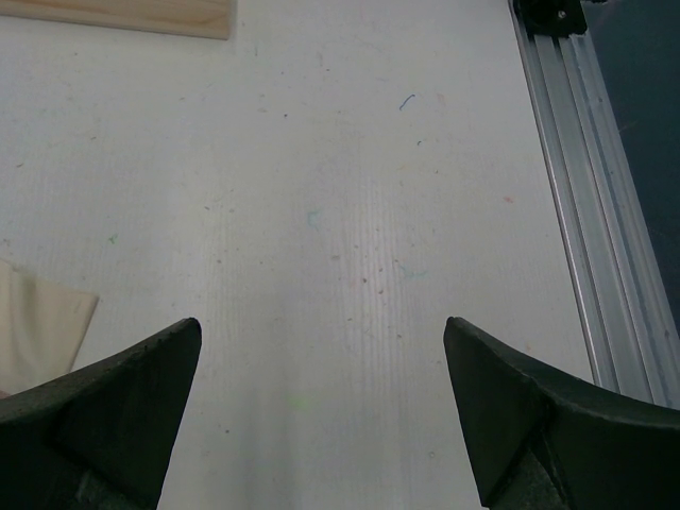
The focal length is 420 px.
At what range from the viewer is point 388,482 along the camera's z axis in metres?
0.282

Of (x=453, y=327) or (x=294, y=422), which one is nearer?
(x=453, y=327)

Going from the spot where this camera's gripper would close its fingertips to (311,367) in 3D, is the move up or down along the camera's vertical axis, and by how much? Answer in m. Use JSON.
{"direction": "down", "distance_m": 0.053}

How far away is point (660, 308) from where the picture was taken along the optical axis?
365 millimetres

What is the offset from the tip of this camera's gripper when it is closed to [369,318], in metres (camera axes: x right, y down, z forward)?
(0.025, 0.021, 0.168)

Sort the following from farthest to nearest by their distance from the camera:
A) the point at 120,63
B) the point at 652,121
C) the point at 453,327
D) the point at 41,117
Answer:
the point at 652,121 > the point at 120,63 > the point at 41,117 > the point at 453,327

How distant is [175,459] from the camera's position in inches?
10.30

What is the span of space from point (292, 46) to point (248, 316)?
25.3 cm

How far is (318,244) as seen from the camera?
326 millimetres

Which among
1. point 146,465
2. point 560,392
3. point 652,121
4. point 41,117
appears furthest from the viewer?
point 652,121

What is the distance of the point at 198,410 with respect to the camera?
0.273m

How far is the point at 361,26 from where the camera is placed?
1.330 ft

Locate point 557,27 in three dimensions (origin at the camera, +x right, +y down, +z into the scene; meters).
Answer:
(0.230, -0.253, 0.447)

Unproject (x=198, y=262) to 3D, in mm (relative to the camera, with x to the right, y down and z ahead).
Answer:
(-109, 3, 303)

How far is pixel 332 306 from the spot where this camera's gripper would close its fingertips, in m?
0.165

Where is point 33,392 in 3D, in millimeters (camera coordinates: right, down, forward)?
(-64, 28, 84)

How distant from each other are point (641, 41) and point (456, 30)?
0.233 m

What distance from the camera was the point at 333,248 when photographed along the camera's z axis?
32.8 cm

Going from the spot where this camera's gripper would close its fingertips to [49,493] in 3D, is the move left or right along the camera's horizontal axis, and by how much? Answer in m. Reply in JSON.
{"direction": "left", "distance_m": 0.043}

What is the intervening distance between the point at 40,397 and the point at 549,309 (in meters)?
0.356

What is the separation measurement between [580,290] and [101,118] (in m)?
0.422

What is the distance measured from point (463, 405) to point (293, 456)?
0.187m

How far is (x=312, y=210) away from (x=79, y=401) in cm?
26.4

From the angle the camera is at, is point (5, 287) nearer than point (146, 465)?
No

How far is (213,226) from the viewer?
0.314 m

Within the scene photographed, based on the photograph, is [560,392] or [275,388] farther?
[275,388]

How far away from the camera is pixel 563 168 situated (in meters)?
0.399
